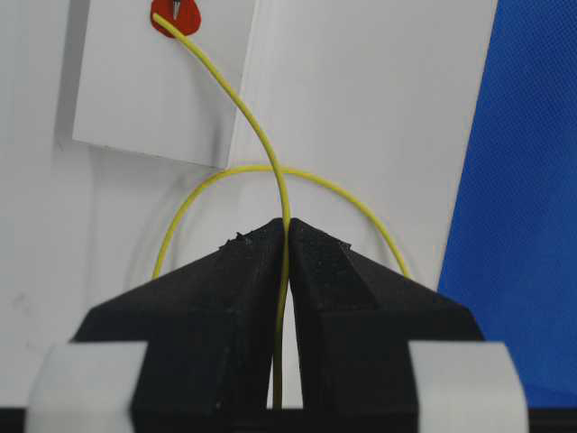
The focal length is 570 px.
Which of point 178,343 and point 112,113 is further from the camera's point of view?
point 112,113

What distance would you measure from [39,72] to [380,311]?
0.595 feet

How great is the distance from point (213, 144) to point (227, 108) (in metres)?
0.013

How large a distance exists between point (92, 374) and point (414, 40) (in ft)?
0.613

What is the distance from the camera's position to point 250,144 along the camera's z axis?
21.8 cm

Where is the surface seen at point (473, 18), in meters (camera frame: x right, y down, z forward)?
(0.074, -0.073, 0.216)

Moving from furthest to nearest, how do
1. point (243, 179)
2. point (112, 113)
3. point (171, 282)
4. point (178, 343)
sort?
point (243, 179) > point (112, 113) > point (171, 282) > point (178, 343)

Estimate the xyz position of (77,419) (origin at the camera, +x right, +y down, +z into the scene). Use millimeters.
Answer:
(-22, 22, 61)

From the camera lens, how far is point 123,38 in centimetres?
19.3

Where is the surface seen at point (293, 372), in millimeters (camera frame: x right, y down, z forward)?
(6, 67, 241)

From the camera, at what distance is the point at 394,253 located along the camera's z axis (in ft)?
0.708

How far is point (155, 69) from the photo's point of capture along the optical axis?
19.5cm

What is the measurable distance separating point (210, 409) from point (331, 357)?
16mm

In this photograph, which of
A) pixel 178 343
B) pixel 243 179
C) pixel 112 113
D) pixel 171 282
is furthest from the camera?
pixel 243 179

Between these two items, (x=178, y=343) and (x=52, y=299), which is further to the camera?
(x=52, y=299)

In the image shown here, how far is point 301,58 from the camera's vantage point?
21.5 centimetres

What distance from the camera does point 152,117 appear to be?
19.7cm

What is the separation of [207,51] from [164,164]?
0.155ft

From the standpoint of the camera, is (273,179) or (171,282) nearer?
(171,282)

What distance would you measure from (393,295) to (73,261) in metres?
0.166

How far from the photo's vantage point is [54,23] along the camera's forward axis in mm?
209

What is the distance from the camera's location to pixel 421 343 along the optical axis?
0.070 meters

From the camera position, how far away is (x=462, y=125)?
0.721ft
